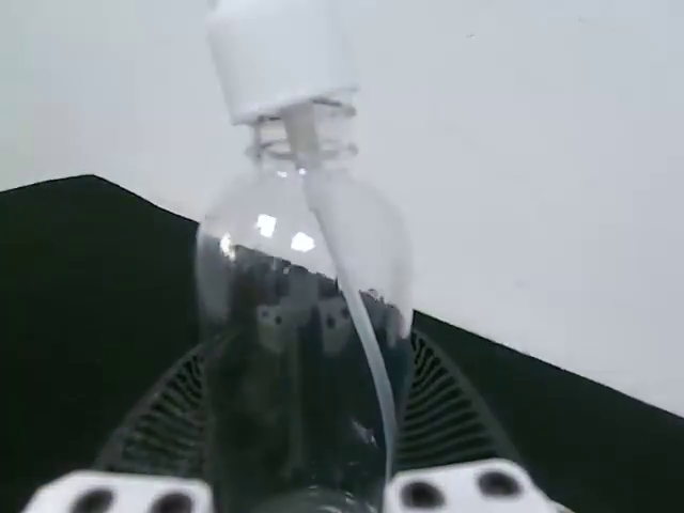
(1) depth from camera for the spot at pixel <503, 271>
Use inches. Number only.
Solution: 11
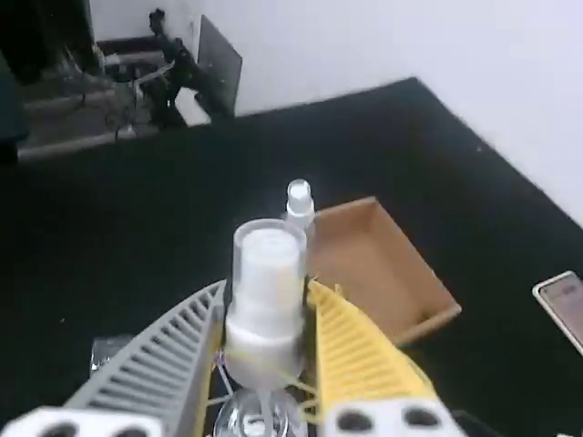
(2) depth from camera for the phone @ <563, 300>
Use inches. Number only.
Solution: 20
